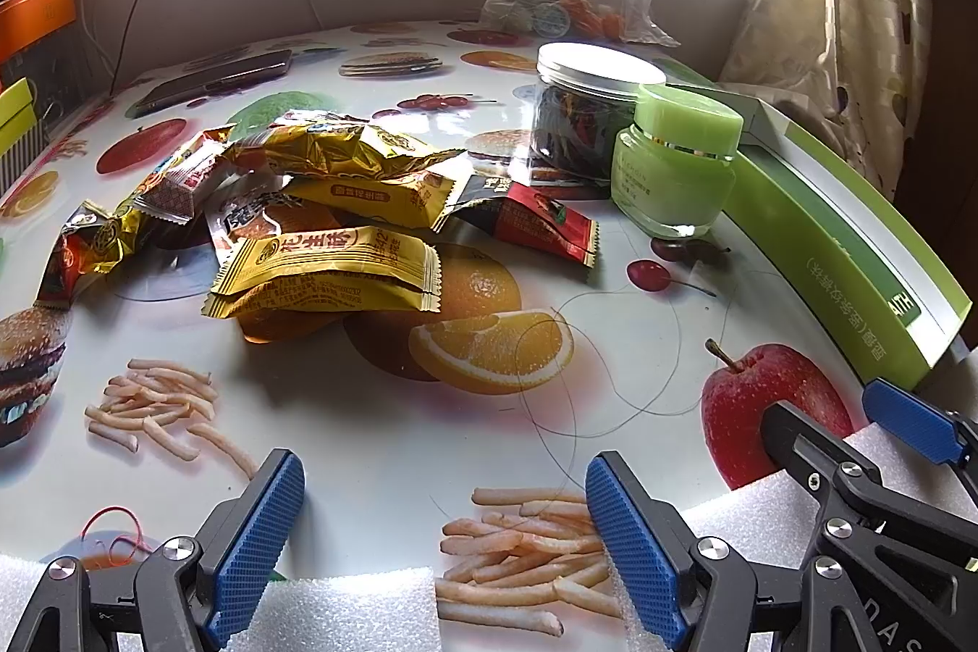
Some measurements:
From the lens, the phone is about 33.5 cm away.
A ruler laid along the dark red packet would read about 6.1 cm.
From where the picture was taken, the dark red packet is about 17.2 cm away.
